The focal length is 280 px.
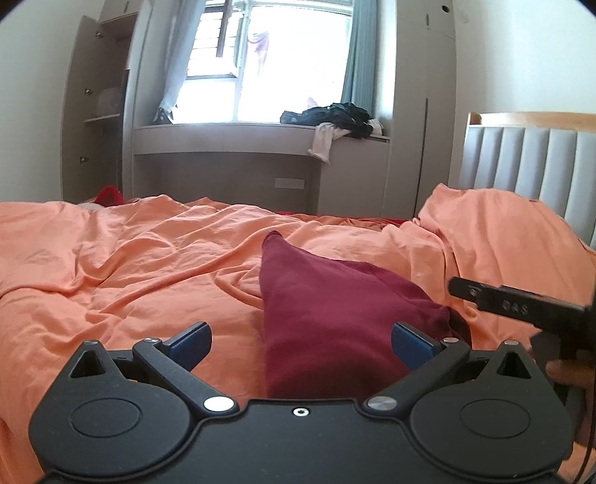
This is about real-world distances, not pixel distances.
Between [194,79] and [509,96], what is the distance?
2562 millimetres

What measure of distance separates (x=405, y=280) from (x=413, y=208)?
6.035 ft

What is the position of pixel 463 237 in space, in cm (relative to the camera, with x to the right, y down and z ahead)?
(39.5, -4.7, 61.3)

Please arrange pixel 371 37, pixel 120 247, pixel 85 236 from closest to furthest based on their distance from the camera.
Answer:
pixel 120 247
pixel 85 236
pixel 371 37

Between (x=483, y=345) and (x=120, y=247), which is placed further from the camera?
(x=120, y=247)

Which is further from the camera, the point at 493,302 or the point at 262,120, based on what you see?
the point at 262,120

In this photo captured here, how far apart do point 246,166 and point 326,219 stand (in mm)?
1359

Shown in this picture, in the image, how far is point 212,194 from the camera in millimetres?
2404

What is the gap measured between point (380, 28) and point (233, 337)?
8.816 ft

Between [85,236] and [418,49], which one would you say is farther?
[418,49]

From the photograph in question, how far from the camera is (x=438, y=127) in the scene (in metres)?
1.798

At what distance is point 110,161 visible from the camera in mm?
2038

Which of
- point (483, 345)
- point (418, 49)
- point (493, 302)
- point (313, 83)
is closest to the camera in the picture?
point (493, 302)

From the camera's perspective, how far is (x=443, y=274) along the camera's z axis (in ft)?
1.560

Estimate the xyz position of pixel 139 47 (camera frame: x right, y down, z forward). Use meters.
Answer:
(-1.186, -1.504, 1.299)

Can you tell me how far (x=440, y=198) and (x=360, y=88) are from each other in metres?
1.685

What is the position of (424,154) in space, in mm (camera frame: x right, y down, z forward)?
(910, -770, 1871)

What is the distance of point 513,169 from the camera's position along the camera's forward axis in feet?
3.255

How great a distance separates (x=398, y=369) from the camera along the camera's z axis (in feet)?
0.609

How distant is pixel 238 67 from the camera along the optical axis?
2.074 metres

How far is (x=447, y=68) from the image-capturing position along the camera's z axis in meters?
1.625

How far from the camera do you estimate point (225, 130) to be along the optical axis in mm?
1720

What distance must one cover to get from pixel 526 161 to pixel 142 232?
1464mm
